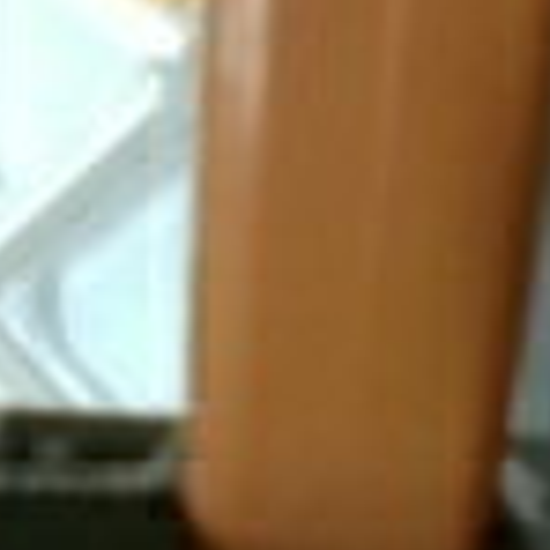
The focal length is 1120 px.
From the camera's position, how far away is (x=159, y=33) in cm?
19.5

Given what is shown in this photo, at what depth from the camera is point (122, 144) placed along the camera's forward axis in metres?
0.20

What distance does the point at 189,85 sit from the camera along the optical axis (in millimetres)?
191

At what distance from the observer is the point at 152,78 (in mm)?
189

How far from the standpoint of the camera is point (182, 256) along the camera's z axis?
0.21m

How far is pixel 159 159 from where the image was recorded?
20.5 cm

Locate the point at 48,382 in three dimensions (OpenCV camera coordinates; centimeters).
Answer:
(-4.7, 2.2, 23.0)

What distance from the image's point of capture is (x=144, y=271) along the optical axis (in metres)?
0.22

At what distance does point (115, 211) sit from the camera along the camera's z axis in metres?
0.22

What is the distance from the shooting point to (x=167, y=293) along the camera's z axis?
216mm
